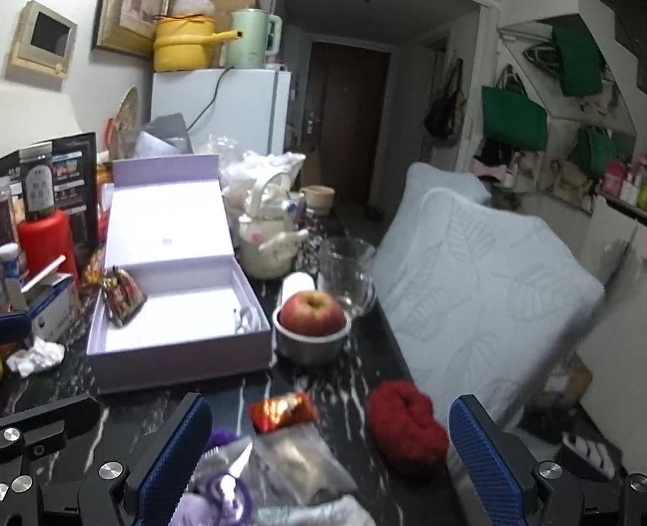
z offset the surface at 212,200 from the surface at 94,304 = 0.157 m.
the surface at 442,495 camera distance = 0.264 m.
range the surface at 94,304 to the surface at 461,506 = 0.588 m.
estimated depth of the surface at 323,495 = 0.245 m.
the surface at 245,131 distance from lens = 1.166 m.
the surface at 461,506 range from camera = 0.252 m.
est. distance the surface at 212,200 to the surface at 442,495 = 0.607 m.
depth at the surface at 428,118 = 2.219 m.
